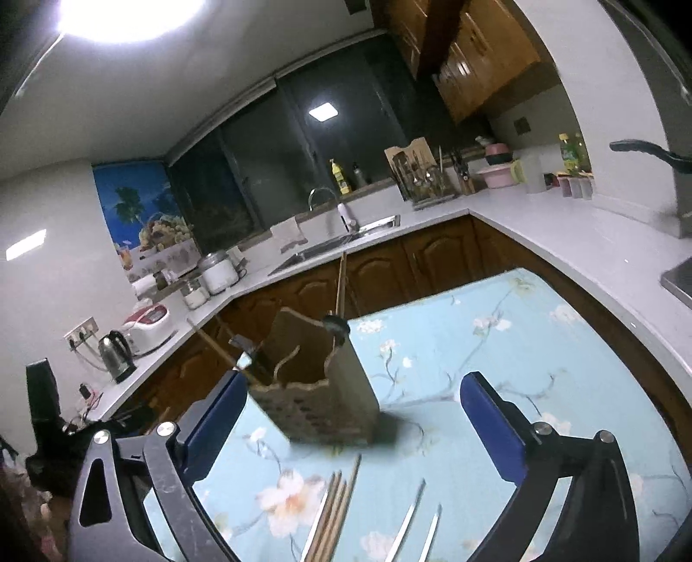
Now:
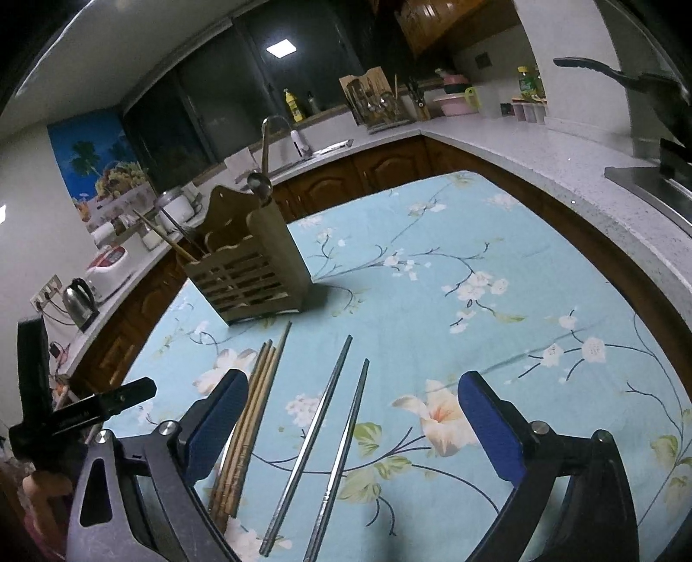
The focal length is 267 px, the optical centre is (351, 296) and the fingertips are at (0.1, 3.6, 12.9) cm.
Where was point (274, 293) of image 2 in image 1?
[344, 427]
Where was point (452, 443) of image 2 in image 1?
out of view
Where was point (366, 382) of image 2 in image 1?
[438, 527]
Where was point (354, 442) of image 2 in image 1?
out of view
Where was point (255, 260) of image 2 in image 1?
[328, 401]
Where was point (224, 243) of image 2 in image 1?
[294, 377]
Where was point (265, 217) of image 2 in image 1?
[341, 365]
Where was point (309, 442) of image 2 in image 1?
out of view
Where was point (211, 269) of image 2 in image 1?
[279, 400]
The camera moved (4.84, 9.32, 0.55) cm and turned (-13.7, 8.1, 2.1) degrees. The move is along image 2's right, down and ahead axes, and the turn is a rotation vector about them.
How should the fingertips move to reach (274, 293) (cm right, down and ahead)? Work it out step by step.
In image 1: (344, 427)
Lens distortion: too large to triangulate
Depth ≈ 32.3 cm
Right of the camera ≈ -9.6 cm
Down from the camera ≈ -0.4 cm
From the fingertips = (right, down, depth) - fingertips = (-9.6, -0.4, 32.3) - (0.1, 3.6, 12.9) = (-9.7, -4.0, 19.4) cm
Between the fingers? no
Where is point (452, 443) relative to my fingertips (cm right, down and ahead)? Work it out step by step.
In image 1: out of view, so can't triangulate
Depth ≈ 15.2 cm
Right of the camera ≈ 6.9 cm
Down from the camera ≈ 10.0 cm
From the fingertips = (right, down, depth) - fingertips = (6.9, 10.0, 15.2) - (0.1, 3.6, 12.9) = (6.8, 6.4, 2.3) cm
Between the fingers? no
